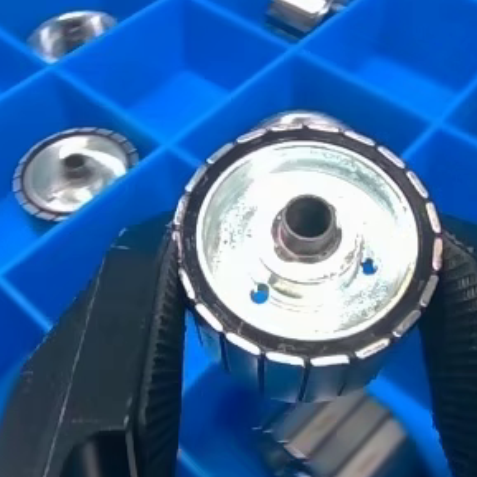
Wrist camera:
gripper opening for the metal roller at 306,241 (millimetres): 34
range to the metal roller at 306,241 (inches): 3
